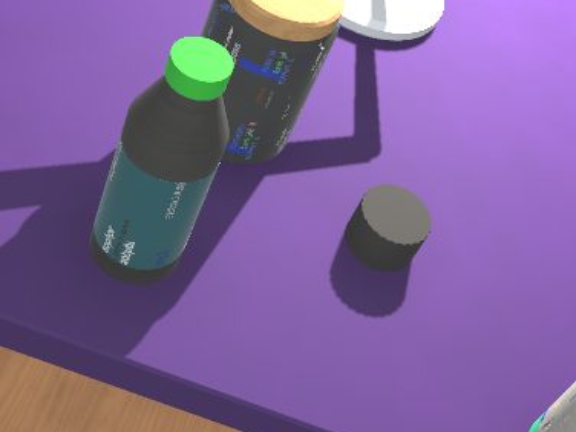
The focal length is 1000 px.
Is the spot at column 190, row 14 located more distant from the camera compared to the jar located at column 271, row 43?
Yes.

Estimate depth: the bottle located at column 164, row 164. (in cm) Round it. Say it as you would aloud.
Fifty centimetres.

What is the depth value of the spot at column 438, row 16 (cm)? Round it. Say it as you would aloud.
Eighty-one centimetres.

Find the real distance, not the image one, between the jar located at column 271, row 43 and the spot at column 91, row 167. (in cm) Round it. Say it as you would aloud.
Fourteen centimetres.

